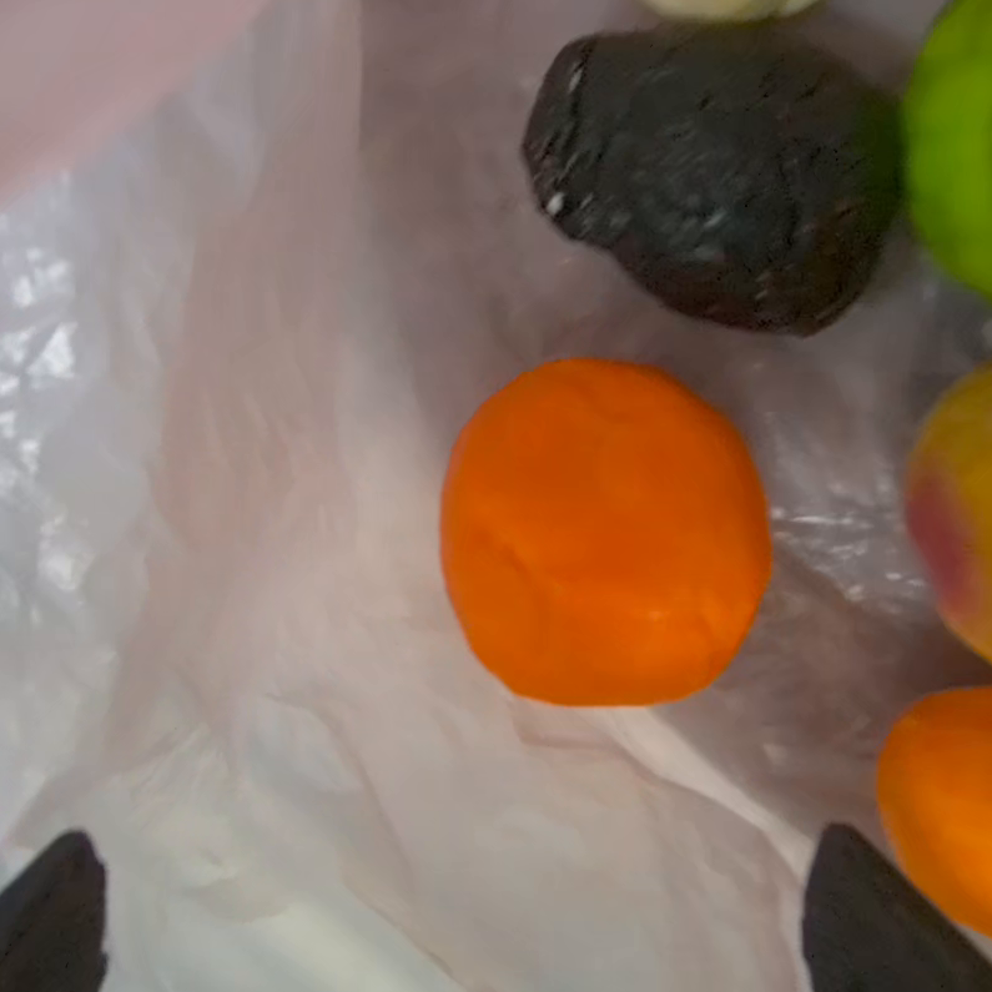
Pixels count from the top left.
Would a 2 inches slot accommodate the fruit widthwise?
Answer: no
